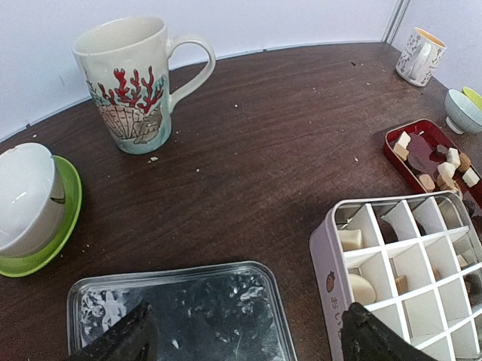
In the camera's view, shifting the gripper which way, left or right, would widen the sideways gap to the mug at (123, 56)?
Answer:
Right.
If one sentence says the mug is not left of centre and another says the mug is not right of centre, which sentence is correct, the first or the second?
Answer:
The second.
